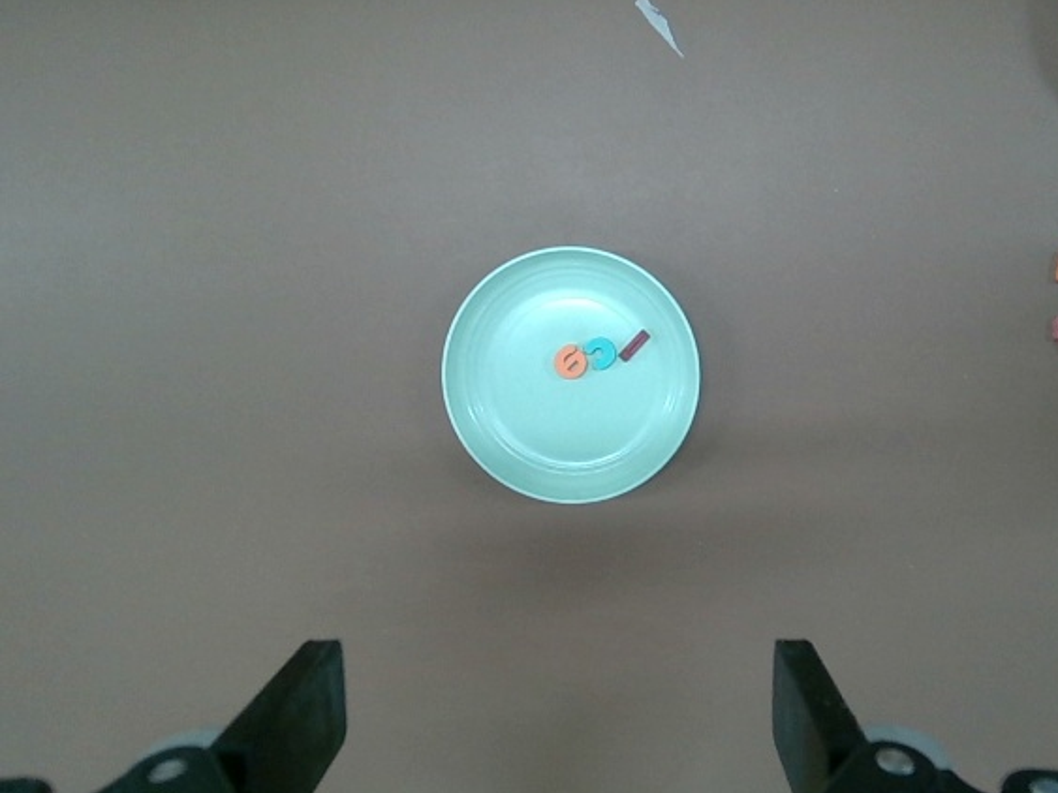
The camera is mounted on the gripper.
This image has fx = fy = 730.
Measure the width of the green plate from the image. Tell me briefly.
About 198 mm.
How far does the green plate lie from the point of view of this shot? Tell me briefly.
Estimated at 579 mm.
